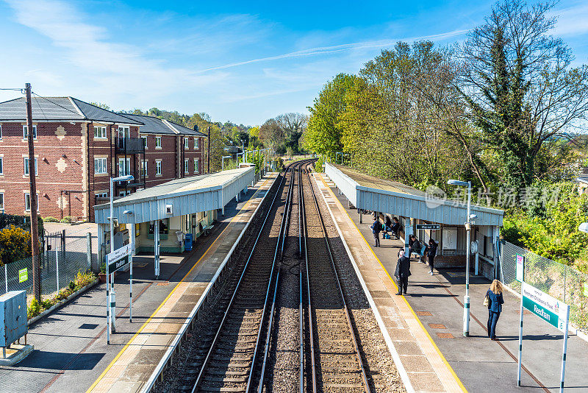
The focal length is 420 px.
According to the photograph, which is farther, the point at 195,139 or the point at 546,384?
the point at 195,139

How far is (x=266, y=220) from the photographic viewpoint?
34.3 meters

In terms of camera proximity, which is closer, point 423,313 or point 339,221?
point 423,313

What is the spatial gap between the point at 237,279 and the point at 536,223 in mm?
13866

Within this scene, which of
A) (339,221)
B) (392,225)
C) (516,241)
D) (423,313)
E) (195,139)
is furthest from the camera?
(195,139)

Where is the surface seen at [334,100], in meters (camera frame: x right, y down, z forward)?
(6.19, -14.82, 64.62)

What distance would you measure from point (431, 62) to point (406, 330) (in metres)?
31.1

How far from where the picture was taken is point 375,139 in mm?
38750

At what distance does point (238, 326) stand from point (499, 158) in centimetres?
2017

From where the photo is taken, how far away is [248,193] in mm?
49750

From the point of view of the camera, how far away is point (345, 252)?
24.1 metres

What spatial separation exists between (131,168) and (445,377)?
35759 mm

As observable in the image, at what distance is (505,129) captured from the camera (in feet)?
81.1

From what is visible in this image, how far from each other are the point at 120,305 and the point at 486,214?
1495 centimetres

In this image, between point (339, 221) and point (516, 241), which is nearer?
point (516, 241)

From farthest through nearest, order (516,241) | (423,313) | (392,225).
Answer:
(392,225), (516,241), (423,313)

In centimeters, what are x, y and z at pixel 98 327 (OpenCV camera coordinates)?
(-609, 405, 1300)

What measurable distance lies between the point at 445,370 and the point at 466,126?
23.2m

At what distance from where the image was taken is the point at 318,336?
13.1 meters

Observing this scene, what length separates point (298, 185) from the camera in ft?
197

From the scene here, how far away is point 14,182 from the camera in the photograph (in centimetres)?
3331

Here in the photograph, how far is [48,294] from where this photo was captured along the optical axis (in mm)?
15938

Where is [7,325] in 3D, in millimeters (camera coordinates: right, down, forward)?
(-7409, 3338, 10828)
